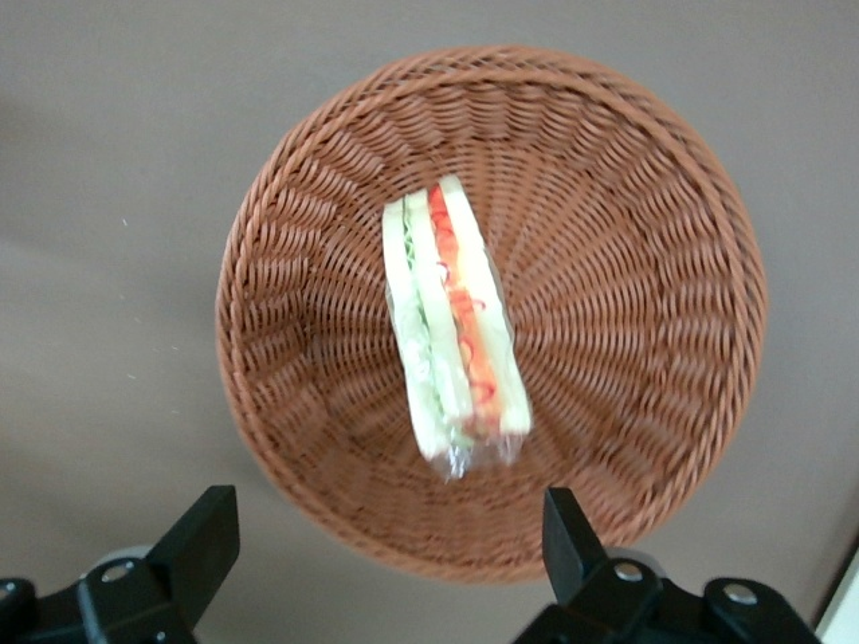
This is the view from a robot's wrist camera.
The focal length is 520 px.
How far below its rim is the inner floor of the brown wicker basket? 1.7 in
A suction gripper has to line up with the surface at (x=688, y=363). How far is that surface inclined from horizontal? 66 degrees
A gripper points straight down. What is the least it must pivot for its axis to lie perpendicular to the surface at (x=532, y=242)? 2 degrees
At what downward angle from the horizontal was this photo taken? 80 degrees
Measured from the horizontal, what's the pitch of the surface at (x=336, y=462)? 59 degrees
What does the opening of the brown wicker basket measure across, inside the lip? 10.7 in
